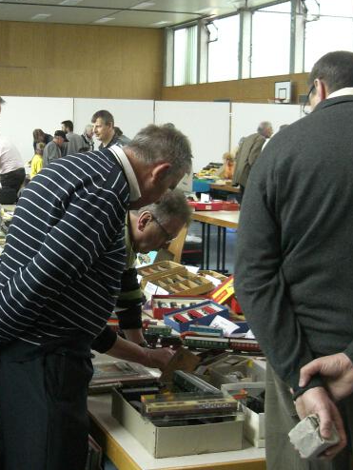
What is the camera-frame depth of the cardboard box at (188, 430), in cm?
246.6
